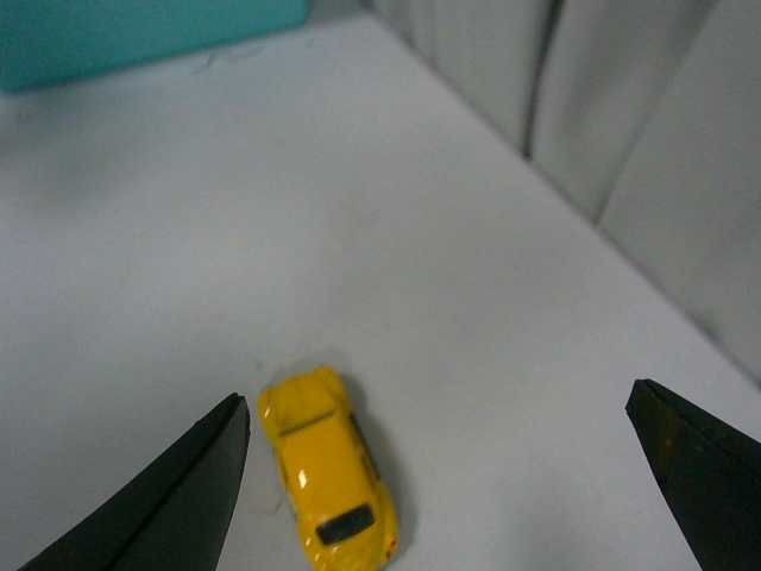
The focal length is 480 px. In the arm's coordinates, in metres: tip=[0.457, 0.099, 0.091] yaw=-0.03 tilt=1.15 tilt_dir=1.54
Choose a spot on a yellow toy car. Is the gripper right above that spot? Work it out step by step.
Yellow toy car: pixel (339, 499)
Spot straight below the gripper: (389, 523)
Gap right in the picture ~ -0.022 m
Gap up in the picture ~ 0.007 m
Picture right, in the arm's axes = (cos(yaw), sin(yaw)) = (cos(-0.03), sin(-0.03)) = (1.000, -0.030)
Picture up, in the arm's axes = (-sin(yaw), cos(yaw)) = (0.030, 1.000)
Move = gap right * picture right + gap up * picture up = -0.022 * (1.000, -0.030) + 0.007 * (0.030, 1.000) = (-0.022, 0.008) m
New position = tip + move = (0.457, 0.099) + (-0.022, 0.008) = (0.435, 0.107) m
Length of the move = sqrt((-0.022)**2 + 0.008**2) = 0.023 m
Lined up (within 0.02 m)? 0.023 >= 0.02, so no
